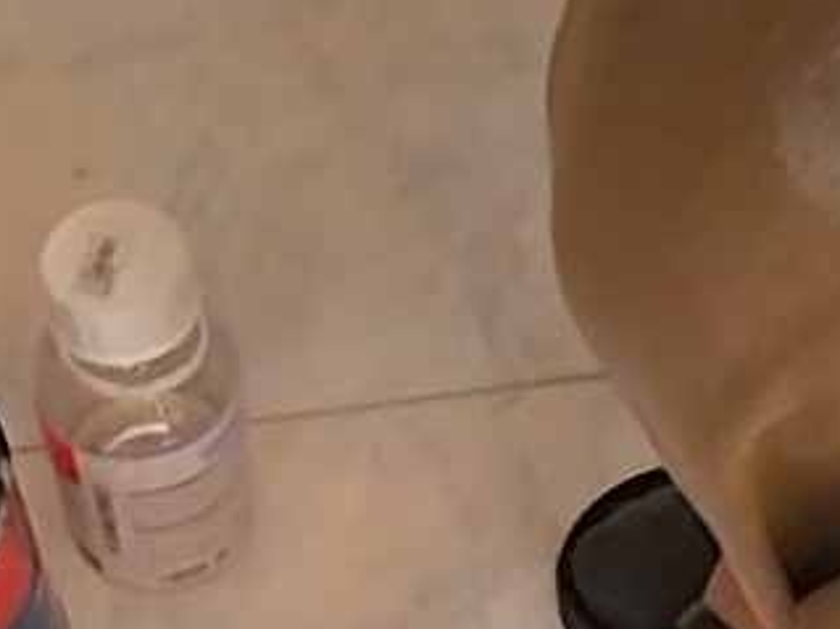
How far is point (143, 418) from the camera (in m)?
0.53
